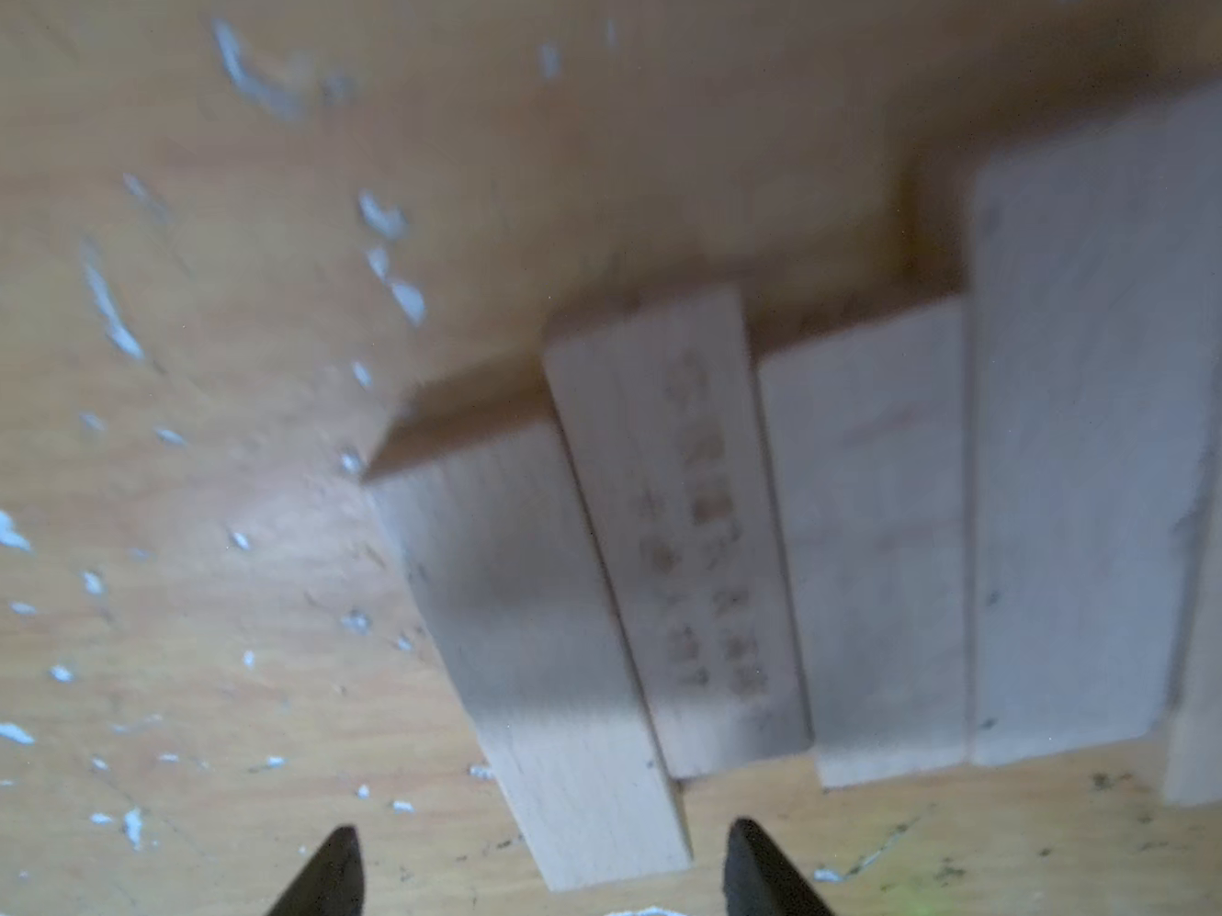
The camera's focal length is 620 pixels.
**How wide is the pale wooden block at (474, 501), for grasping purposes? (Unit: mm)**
Around 27 mm across.

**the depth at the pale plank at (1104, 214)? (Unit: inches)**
It's 2.6 in away.

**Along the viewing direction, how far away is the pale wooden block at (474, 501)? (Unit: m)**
Maybe 0.083 m.

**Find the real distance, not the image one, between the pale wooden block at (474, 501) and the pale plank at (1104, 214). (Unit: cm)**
7.7 cm

